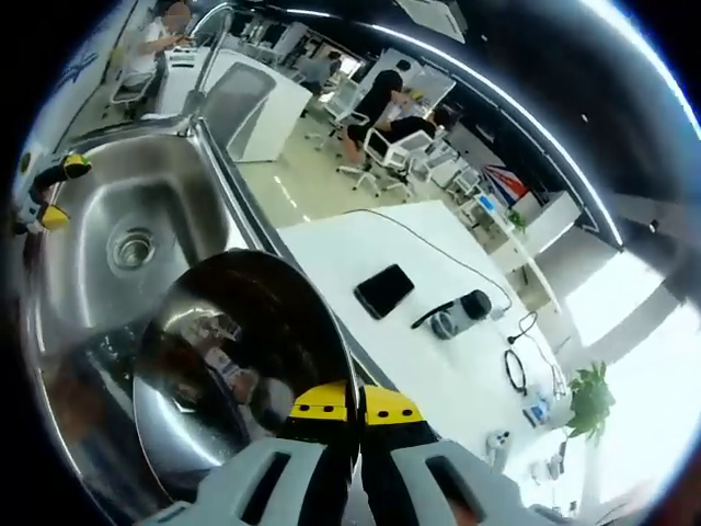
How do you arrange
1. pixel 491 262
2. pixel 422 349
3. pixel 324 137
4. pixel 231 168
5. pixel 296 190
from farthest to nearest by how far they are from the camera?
pixel 324 137
pixel 296 190
pixel 491 262
pixel 422 349
pixel 231 168

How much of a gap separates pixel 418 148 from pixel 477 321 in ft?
7.639

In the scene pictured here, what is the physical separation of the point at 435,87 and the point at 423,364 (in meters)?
4.382

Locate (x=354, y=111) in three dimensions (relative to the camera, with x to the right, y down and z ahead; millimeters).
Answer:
(-92, -1968, 2382)

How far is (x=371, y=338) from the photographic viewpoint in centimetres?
37.9

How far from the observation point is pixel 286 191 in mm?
1829

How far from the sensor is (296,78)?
2899mm

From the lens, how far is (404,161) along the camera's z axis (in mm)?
2408

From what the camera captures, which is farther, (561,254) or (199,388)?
(561,254)

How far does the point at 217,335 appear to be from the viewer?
15.5 centimetres

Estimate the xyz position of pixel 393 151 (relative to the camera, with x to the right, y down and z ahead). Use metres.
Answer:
(0.317, -1.175, 2.074)

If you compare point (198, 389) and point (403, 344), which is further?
point (403, 344)

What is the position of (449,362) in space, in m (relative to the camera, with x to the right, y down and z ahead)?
(0.191, 0.200, 0.451)

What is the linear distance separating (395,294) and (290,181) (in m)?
1.852

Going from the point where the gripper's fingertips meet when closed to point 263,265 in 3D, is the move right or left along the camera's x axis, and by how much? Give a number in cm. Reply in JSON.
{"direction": "left", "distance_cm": 7.5}

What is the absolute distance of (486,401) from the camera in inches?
17.31

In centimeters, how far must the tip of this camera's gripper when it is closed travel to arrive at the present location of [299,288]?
6.6

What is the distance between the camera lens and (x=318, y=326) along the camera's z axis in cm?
13.5

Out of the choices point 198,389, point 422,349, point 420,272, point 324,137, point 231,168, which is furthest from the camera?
point 324,137

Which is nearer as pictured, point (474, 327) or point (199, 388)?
point (199, 388)

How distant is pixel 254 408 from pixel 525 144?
5.380 metres

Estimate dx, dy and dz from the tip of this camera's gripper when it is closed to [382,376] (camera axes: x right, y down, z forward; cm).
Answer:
(1.6, 8.3, 15.2)

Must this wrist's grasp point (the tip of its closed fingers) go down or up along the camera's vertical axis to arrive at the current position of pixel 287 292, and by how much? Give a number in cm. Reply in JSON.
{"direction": "up", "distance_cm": 4.2}

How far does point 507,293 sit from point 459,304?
2.557 ft

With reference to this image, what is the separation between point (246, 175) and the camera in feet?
5.432

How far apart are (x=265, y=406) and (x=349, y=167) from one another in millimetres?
2859

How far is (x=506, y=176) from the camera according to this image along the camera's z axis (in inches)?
161.22
